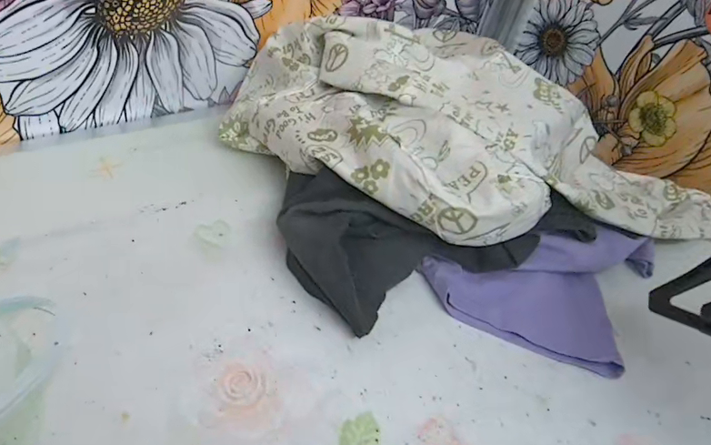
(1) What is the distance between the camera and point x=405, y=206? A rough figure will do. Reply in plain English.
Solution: The image puts point x=405, y=206 at a depth of 535 millimeters.
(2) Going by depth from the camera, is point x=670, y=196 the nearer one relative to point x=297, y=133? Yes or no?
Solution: No
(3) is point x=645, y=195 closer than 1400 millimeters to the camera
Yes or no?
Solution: Yes
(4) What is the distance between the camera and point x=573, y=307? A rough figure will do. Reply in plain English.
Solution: As far as I can tell, point x=573, y=307 is 612 millimeters from the camera.
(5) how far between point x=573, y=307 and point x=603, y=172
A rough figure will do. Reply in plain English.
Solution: Straight-line distance, point x=573, y=307 to point x=603, y=172: 248 millimeters.
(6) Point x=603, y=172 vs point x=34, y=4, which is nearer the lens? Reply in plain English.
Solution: For point x=603, y=172 versus point x=34, y=4, closer to the camera is point x=34, y=4.
